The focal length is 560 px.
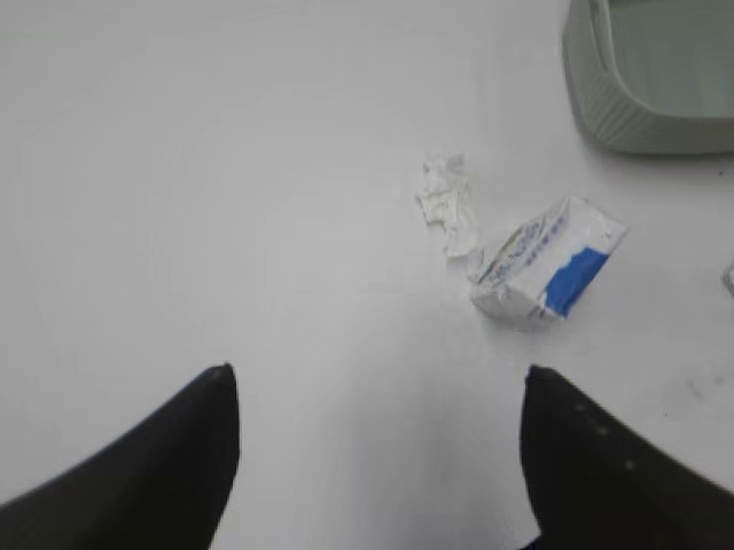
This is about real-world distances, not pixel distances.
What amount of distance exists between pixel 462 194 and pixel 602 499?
1.052 feet

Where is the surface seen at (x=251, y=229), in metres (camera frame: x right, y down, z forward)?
(-0.087, -0.021, 0.411)

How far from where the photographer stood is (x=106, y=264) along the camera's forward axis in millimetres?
408

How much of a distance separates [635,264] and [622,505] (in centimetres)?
35.9

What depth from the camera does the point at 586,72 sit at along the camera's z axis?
14.78 inches

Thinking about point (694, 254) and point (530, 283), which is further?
point (694, 254)

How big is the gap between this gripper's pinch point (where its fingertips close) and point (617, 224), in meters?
0.224

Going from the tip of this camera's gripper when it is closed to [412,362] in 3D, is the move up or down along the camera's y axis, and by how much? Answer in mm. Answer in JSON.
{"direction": "down", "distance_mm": 40}

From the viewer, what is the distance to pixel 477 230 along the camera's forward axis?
38.4 centimetres

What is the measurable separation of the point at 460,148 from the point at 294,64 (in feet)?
0.472

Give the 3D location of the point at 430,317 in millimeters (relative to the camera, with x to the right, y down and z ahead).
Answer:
(42, 42, 395)

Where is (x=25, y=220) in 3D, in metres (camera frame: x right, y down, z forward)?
(-0.252, -0.028, 0.416)

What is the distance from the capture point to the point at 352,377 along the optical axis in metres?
0.388

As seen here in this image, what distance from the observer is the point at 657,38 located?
16.90 inches

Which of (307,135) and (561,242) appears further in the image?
(307,135)

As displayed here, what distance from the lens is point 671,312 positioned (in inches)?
15.46

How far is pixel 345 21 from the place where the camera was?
0.443 m

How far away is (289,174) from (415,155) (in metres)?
0.095

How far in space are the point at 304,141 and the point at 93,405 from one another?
23.7cm

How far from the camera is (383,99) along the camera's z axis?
429 millimetres

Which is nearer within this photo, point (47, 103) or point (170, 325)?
point (170, 325)

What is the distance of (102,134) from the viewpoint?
0.428 meters

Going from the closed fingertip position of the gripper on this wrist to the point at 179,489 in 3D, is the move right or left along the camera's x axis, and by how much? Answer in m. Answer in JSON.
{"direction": "left", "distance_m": 0.032}

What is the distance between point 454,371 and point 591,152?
190mm

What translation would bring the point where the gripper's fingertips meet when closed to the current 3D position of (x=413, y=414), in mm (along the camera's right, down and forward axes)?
(27, 73, 263)

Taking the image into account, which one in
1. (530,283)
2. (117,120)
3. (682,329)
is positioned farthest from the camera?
(117,120)

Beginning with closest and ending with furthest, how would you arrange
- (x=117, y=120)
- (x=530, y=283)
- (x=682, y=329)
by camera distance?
(x=530, y=283), (x=682, y=329), (x=117, y=120)
